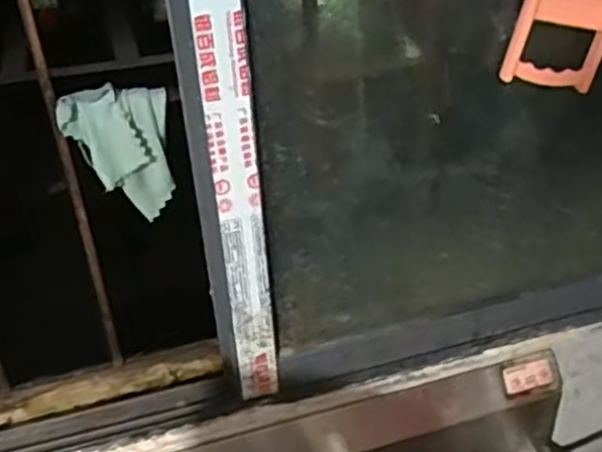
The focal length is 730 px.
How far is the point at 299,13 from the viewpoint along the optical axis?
62.1cm

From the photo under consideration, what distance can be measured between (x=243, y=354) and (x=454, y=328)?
0.866ft

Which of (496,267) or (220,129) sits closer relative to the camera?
(220,129)

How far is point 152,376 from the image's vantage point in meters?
0.913

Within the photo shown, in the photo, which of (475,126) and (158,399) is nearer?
(475,126)

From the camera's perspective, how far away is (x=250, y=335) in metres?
0.790

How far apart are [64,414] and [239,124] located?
43.4 centimetres

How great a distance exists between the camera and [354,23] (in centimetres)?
67.4

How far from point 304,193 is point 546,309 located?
0.384m

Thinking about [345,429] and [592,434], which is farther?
[592,434]

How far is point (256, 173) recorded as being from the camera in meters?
0.680

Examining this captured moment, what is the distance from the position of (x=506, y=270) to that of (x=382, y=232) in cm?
20.6

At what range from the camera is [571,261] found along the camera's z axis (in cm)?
87.1

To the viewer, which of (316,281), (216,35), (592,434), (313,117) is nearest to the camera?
(216,35)

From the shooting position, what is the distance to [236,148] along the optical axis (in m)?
0.661

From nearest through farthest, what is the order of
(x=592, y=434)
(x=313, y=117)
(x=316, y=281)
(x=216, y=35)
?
(x=216, y=35), (x=313, y=117), (x=316, y=281), (x=592, y=434)

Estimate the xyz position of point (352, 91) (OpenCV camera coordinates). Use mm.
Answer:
(49, -129, 702)

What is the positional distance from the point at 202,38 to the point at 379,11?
0.585ft

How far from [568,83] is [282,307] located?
0.370 meters

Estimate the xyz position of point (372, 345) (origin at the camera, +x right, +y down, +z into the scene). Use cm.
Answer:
(8.4, 14.0, 85.8)

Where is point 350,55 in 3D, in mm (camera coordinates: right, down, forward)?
(47, -160, 690)

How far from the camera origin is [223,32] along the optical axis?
60.0 cm

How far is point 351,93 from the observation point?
70.2 centimetres
